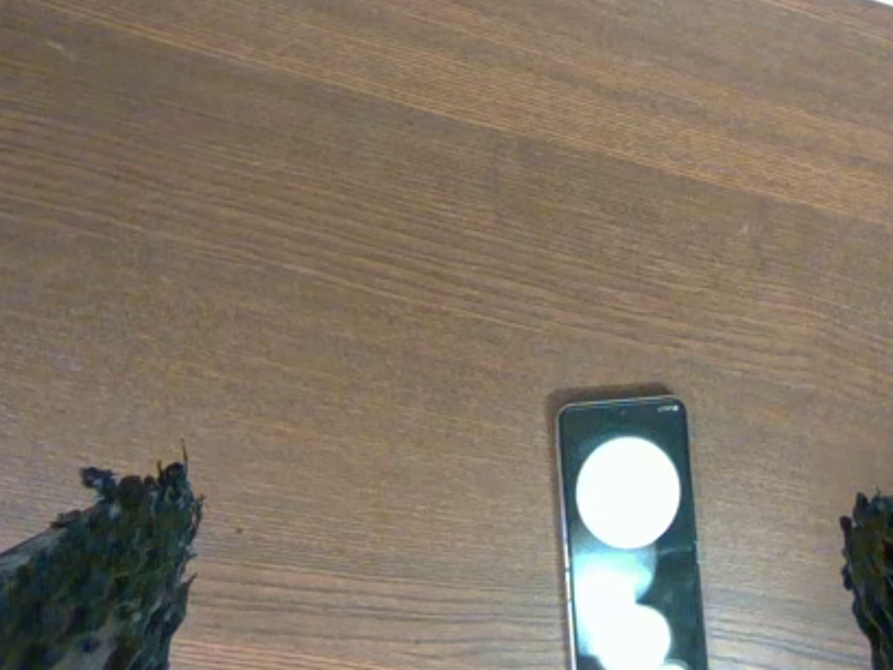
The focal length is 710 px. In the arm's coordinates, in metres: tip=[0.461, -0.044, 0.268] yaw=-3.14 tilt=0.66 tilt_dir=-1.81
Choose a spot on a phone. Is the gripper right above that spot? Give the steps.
Phone: pixel (636, 629)
Spot straight below the gripper: (433, 438)
Gap right in the picture ≈ 0.107 m
Gap up in the picture ≈ -0.096 m
Picture right, in the arm's axes = (cos(yaw), sin(yaw)) = (cos(-3.14), sin(-3.14)) = (-1.000, -0.002)
Picture up, in the arm's axes = (-sin(yaw), cos(yaw)) = (0.002, -1.000)
Move = gap right · picture right + gap up · picture up = 0.107 · (-1.000, -0.002) + (-0.096) · (0.002, -1.000) = (-0.107, 0.096) m
New position = tip + move = (0.461, -0.044) + (-0.107, 0.096) = (0.354, 0.052) m
Length of the move = √((-0.107)² + 0.096²) = 0.144 m
Lined up (within 0.02 m)? 0.144 ≥ 0.02, so no
